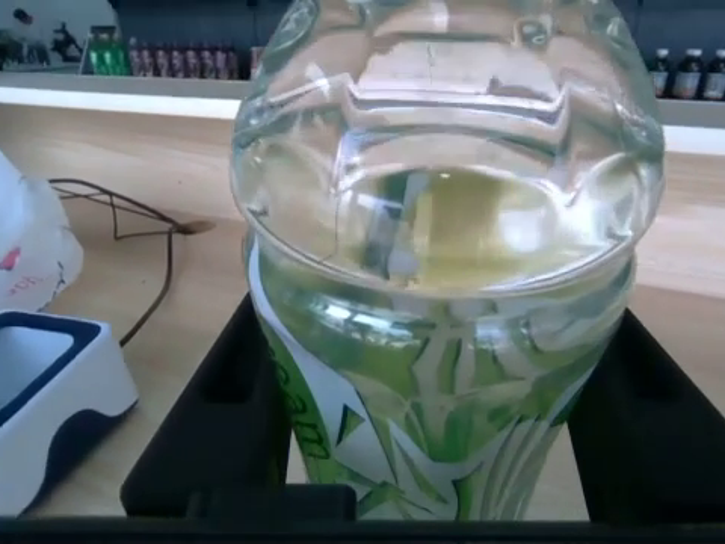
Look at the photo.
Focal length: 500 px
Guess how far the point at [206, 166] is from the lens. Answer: Close to 69.9 centimetres.
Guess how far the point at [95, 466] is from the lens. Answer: Close to 31.7 centimetres.
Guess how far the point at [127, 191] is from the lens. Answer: Close to 76.8 centimetres.
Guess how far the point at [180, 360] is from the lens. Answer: Close to 40.6 centimetres.
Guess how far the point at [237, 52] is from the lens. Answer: Close to 206.0 centimetres.
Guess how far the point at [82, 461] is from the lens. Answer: Close to 32.0 centimetres.
